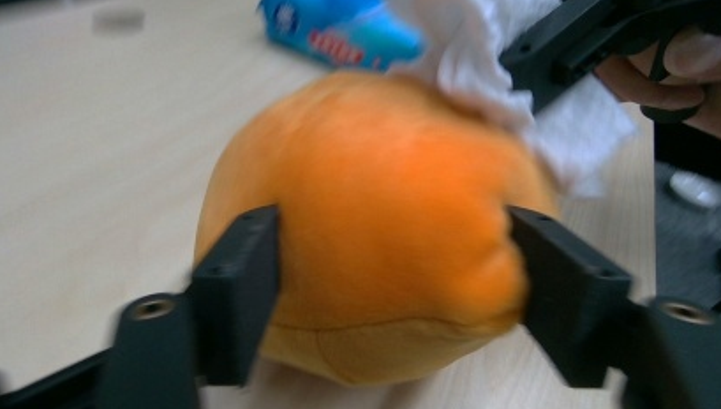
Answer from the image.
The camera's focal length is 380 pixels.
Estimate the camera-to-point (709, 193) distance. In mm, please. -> About 1288mm.
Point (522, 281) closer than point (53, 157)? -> yep
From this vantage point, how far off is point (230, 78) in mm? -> Somewhere near 330mm.
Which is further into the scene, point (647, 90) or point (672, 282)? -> Point (672, 282), by depth.
